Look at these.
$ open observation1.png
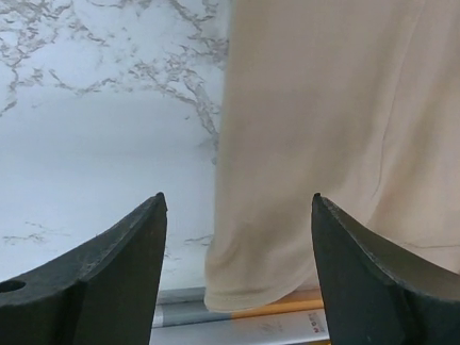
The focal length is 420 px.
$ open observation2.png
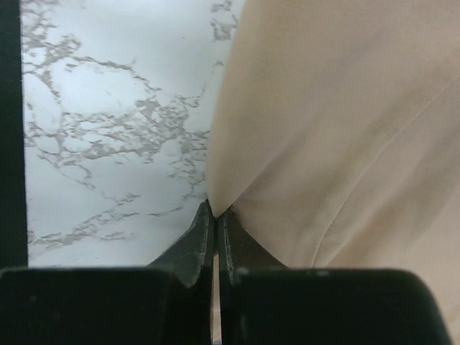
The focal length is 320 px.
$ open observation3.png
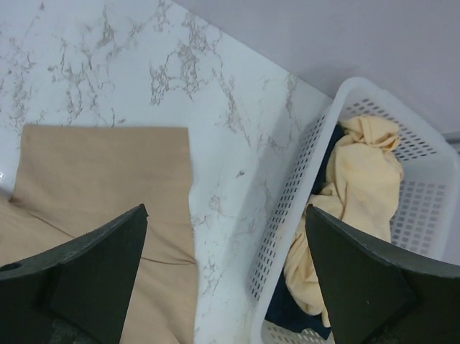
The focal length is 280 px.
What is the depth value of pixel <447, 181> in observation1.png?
24.5 cm.
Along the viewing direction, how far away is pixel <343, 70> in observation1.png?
18.1 cm.
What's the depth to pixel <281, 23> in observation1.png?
16.2 cm.
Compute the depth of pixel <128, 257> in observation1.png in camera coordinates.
10.4 cm.
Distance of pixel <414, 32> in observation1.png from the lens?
17.4 cm.
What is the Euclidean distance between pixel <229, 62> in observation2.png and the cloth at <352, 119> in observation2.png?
5.4 cm.
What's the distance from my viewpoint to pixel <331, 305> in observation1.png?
12.1 cm.
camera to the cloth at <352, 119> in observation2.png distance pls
12.5 cm.
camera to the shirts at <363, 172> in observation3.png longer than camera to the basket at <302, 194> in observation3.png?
Yep.
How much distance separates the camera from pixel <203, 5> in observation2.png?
9.7 cm.
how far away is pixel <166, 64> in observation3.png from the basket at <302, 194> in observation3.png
23.6 cm.
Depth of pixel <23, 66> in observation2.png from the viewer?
10.5 cm.
